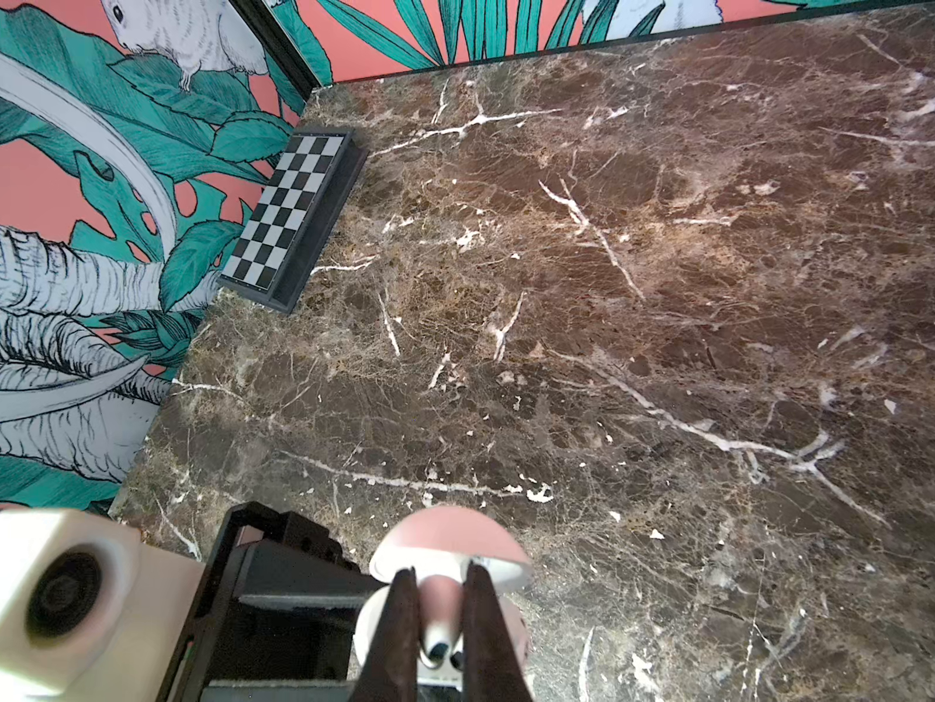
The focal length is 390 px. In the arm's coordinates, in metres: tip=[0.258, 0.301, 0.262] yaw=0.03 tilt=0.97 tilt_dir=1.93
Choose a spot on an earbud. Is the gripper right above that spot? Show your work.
Earbud: at (440, 626)
Spot straight below the gripper: (435, 588)
Gap right in the picture ≈ 0.002 m
Gap up in the picture ≈ -0.008 m
Picture right, in the arm's axes = (cos(yaw), sin(yaw)) = (cos(0.03), sin(0.03)) = (1.000, 0.030)
Picture up, in the arm's axes = (-sin(yaw), cos(yaw)) = (-0.030, 1.000)
Move = gap right * picture right + gap up * picture up = 0.002 * (1.000, 0.030) + (-0.008) * (-0.030, 1.000) = (0.002, -0.008) m
Target = tip + move = (0.258, 0.301) + (0.002, -0.008) = (0.260, 0.293) m
Length of the move = sqrt(0.002^2 + (-0.008)^2) = 0.008 m
Lined up (within 0.02 m)? 0.008 < 0.02, so yes
